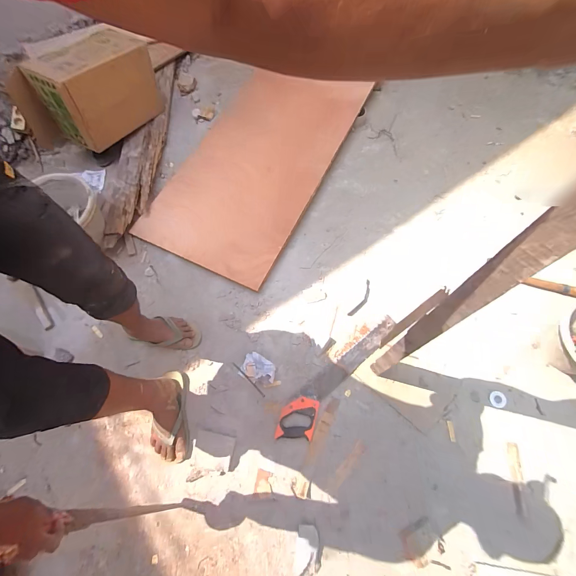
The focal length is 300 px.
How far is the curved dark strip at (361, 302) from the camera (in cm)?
114.5
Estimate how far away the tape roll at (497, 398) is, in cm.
100.0
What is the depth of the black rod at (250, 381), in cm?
103.9
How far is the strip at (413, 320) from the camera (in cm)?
51.1
